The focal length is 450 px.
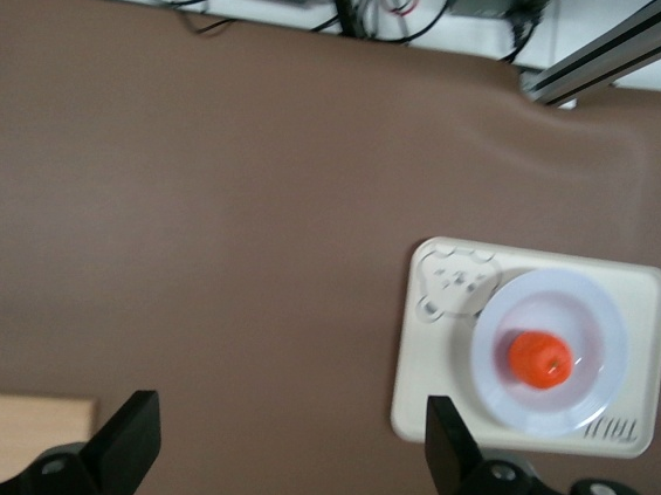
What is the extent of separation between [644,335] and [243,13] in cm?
70.1

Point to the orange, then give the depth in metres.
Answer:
[538,358], 0.574 metres

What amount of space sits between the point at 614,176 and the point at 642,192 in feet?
0.161

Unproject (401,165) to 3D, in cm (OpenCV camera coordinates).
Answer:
(9.4, -10.8, 60.1)

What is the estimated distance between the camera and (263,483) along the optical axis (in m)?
0.573

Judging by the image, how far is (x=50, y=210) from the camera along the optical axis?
0.540 metres

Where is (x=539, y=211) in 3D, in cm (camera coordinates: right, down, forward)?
(28.8, -5.0, 62.7)

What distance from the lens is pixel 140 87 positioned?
555mm

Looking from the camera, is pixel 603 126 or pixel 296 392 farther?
pixel 603 126

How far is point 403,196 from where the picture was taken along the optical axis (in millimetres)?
601

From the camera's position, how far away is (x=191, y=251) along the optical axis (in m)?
0.562

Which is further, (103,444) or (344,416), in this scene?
(344,416)

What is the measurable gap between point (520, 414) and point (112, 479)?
24.05 inches

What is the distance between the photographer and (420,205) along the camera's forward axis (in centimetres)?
60.4

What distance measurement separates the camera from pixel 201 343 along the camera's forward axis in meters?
0.564

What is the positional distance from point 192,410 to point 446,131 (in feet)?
1.601

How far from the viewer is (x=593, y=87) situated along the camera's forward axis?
0.547 metres

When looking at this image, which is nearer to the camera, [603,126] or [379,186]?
[379,186]

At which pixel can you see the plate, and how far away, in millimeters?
[594, 314], 633 millimeters
